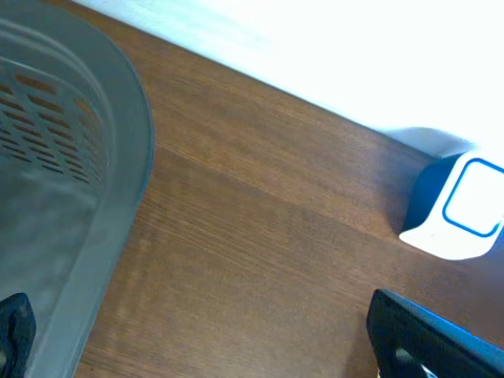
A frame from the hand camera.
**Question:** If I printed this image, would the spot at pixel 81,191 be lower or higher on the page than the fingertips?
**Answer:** higher

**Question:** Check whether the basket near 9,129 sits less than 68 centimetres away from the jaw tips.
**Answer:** yes

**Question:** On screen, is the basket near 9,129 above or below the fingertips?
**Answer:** above

